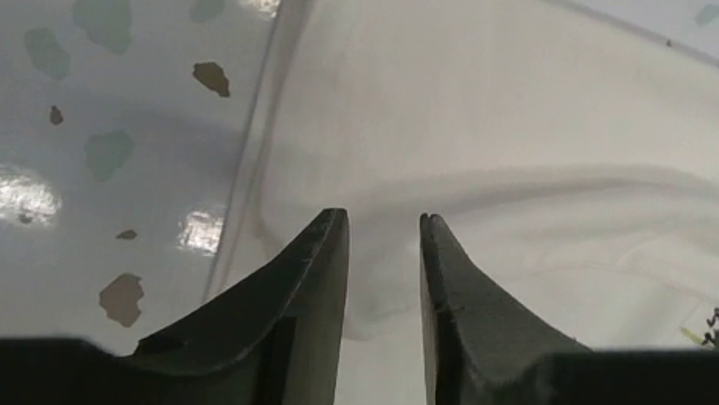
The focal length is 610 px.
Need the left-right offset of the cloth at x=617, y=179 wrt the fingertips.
Right by 9.2 cm.
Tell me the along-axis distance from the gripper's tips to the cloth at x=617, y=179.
Approx. 6.8 cm.
